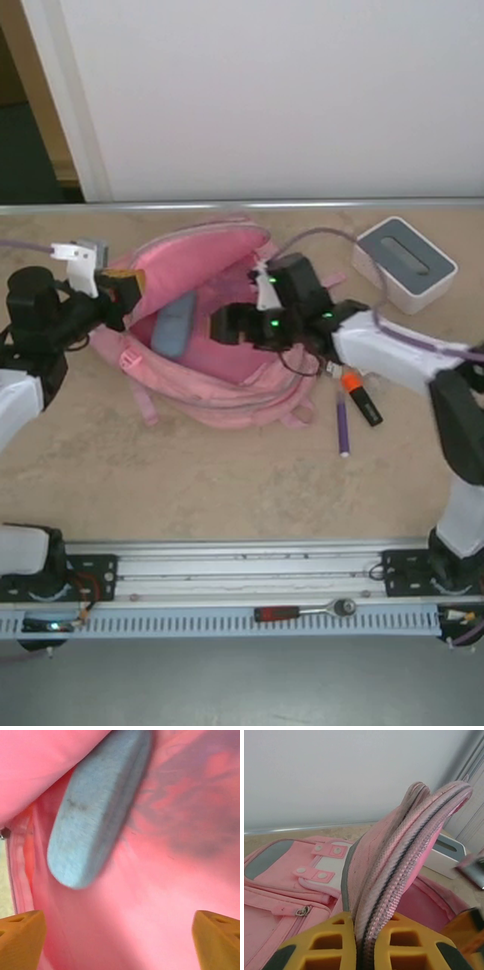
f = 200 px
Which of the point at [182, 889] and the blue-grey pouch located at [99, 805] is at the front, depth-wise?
point at [182, 889]
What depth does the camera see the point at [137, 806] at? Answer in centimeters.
17.2
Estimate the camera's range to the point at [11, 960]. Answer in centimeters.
6.7
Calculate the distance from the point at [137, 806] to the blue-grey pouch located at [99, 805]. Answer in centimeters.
3.5
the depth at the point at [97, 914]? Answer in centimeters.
18.6
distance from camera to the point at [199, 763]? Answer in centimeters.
13.8
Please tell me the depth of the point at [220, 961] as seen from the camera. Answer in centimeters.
7.2
